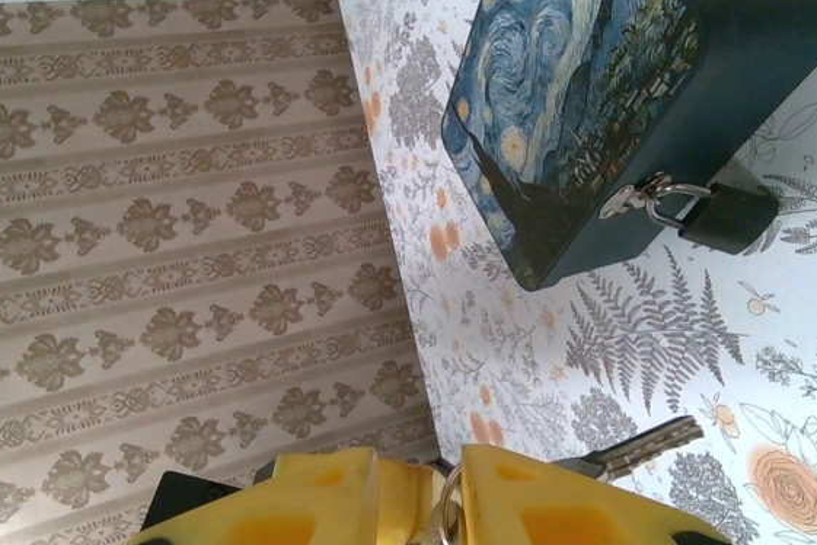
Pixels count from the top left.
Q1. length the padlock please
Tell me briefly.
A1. Along its longest axis, the padlock measures 51 mm.

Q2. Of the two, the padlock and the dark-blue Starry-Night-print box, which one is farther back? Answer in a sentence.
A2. Of the padlock and the dark-blue Starry-Night-print box, the one sitting further away is the padlock.

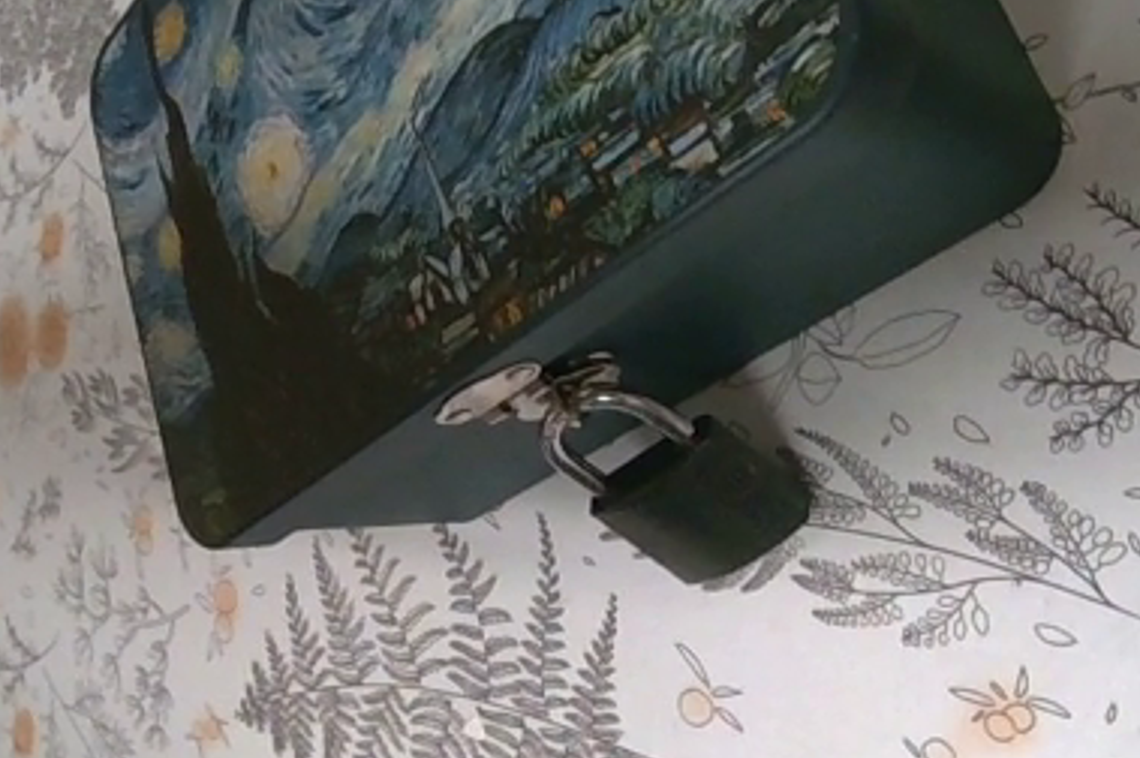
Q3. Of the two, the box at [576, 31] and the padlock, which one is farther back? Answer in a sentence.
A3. Of the box at [576, 31] and the padlock, the one sitting further away is the padlock.

